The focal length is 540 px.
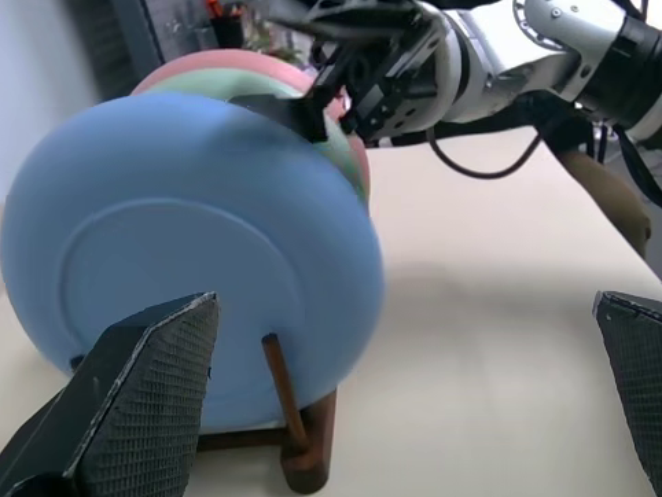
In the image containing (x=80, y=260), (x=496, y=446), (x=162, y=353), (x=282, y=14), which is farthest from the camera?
(x=496, y=446)

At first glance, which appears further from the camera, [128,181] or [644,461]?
[128,181]

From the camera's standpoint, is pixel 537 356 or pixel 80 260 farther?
pixel 537 356

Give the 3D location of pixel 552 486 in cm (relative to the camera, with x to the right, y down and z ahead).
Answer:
(11.0, 11.8, 25.7)

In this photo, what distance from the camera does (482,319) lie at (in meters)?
0.385

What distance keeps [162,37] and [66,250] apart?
0.911 m

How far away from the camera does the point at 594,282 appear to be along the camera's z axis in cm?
40.3

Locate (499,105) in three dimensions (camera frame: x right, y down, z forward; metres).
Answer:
(0.101, -0.086, 0.322)

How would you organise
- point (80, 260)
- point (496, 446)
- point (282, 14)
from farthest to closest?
1. point (496, 446)
2. point (80, 260)
3. point (282, 14)

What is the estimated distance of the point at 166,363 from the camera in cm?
7.9

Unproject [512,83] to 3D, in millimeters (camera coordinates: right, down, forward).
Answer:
(105, -95, 309)

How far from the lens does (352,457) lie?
295 mm

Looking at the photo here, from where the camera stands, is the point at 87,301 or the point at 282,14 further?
the point at 87,301

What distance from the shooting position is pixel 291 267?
23.0 cm

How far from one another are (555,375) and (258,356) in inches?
7.38

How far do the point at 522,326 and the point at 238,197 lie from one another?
24.0cm

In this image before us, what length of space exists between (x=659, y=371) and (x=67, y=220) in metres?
0.219

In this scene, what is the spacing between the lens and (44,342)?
0.260 meters

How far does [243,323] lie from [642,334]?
186mm

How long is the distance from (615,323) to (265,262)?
158 millimetres

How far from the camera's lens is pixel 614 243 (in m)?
0.451

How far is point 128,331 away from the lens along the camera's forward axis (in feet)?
0.253

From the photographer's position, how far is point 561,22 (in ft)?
1.001
